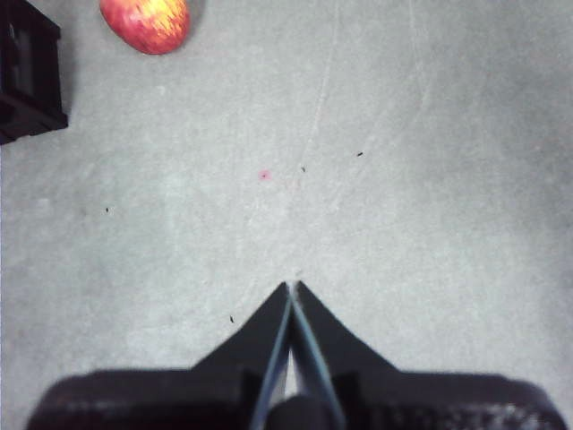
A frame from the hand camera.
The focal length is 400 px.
Along the gripper's pointing direction, how far is the fingertip plane from the apple?
A. 278 millimetres
B. 563 millimetres
C. 138 millimetres
A. 278 millimetres
Sideways distance, fingertips to the apple?
A. left 122 millimetres
B. right 122 millimetres
A. left 122 millimetres
